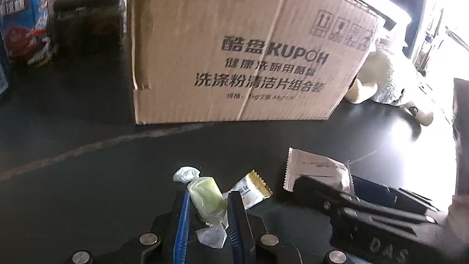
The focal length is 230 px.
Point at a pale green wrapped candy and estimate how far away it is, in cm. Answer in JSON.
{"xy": [206, 199], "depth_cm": 12.2}
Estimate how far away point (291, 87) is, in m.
0.20
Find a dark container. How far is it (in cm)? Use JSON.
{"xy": [88, 23], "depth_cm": 25.0}
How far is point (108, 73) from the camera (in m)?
0.26
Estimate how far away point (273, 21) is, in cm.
14.3
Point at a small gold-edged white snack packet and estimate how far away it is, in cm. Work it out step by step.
Pixel: (251, 190)
Edge pixels: (238, 181), (256, 203)
Size in pixels = √((256 − 238)² + (203 − 181)²) = 28 px
Actual size ≈ 2.2 cm
Distance from the camera = focal length × actual size / size in pixels = 230 × 2.2 / 28 = 18.1 cm
